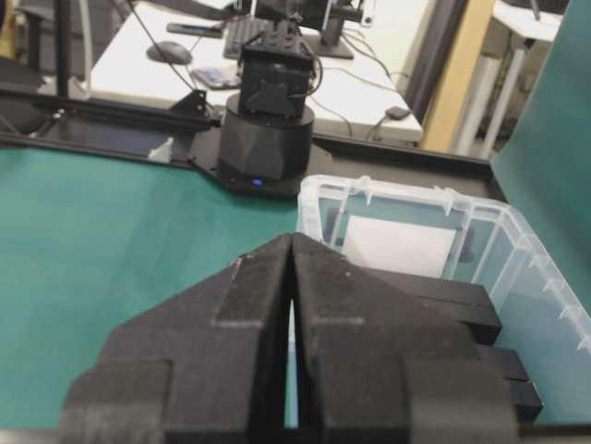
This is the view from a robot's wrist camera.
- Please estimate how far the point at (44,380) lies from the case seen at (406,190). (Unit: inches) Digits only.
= 13
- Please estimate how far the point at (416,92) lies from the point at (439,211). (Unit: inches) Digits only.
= 60
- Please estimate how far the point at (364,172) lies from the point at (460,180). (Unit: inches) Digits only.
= 6
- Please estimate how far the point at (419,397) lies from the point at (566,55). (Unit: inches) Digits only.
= 32
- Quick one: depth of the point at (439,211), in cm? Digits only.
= 50
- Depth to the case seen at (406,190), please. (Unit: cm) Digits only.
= 50
